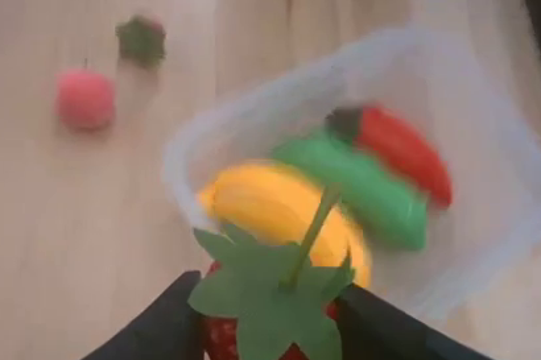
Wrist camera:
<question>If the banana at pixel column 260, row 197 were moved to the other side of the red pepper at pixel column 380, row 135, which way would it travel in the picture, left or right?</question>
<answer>Right</answer>
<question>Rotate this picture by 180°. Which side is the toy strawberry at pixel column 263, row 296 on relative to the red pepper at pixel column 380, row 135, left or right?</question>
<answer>Right</answer>
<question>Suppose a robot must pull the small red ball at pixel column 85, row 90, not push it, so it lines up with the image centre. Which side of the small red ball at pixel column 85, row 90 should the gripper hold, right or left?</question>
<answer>Right</answer>
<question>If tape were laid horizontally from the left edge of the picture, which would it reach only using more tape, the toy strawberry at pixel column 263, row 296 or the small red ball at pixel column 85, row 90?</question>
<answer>The toy strawberry</answer>
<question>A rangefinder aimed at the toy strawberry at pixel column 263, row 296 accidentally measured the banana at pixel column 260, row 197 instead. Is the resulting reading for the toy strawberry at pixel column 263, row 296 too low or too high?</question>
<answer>Too high</answer>
